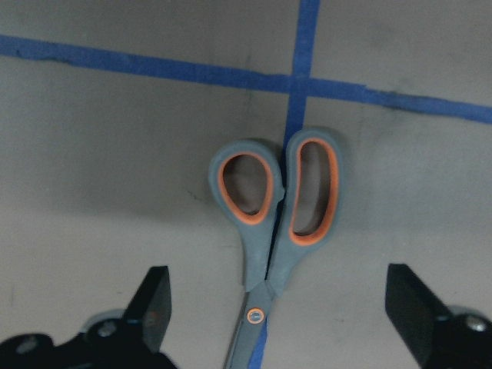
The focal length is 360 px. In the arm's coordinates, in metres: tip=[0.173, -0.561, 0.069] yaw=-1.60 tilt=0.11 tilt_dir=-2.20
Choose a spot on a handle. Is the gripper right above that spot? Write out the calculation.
Handle: pixel (290, 246)
Spot straight below the gripper: (265, 226)
Gap right in the picture ≈ 0.015 m
Gap up in the picture ≈ -0.015 m
Picture right, in the arm's axes = (cos(yaw), sin(yaw)) = (cos(-1.60), sin(-1.60)) = (-0.029, -1.000)
Picture up, in the arm's axes = (-sin(yaw), cos(yaw)) = (1.000, -0.029)
Move = gap right * picture right + gap up * picture up = 0.015 * (-0.029, -1.000) + (-0.015) * (1.000, -0.029) = (-0.015, -0.015) m
Goal = tip + move = (0.173, -0.561) + (-0.015, -0.015) = (0.158, -0.576) m
Length of the move = sqrt((-0.015)^2 + (-0.015)^2) = 0.021 m
Lined up (within 0.02 m)? 0.021 >= 0.02, so no
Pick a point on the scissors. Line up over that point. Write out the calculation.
Scissors: pixel (265, 278)
Spot straight below the gripper: (265, 226)
Gap right in the picture ≈ 0.000 m
Gap up in the picture ≈ -0.036 m
Picture right, in the arm's axes = (cos(yaw), sin(yaw)) = (cos(-1.60), sin(-1.60)) = (-0.029, -1.000)
Picture up, in the arm's axes = (-sin(yaw), cos(yaw)) = (1.000, -0.029)
Move = gap right * picture right + gap up * picture up = 0.000 * (-0.029, -1.000) + (-0.036) * (1.000, -0.029) = (-0.036, 0.001) m
Goal = tip + move = (0.173, -0.561) + (-0.036, 0.001) = (0.137, -0.560) m
Length of the move = sqrt((-0.036)^2 + 0.001^2) = 0.036 m
Lined up before moving (within 0.02 m)? 0.036 >= 0.02, so no
